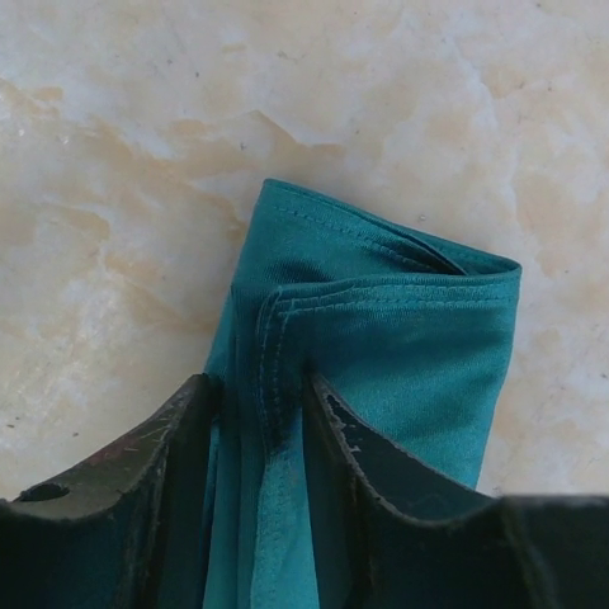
Estimate the distance from the camera to the teal napkin @ (366,301). 5.8 in
Align with the teal napkin @ (366,301): left or right? right
